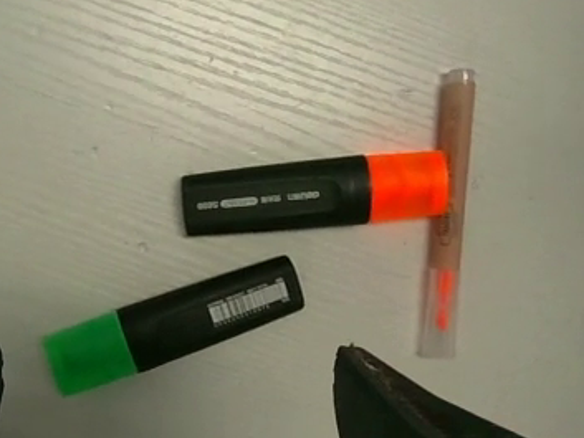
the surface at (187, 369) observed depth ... 26.5 cm.
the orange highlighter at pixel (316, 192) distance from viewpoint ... 25.8 cm.
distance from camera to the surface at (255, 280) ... 25.8 cm.
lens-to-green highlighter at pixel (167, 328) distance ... 24.6 cm.
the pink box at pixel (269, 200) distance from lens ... Can't see any pink box.
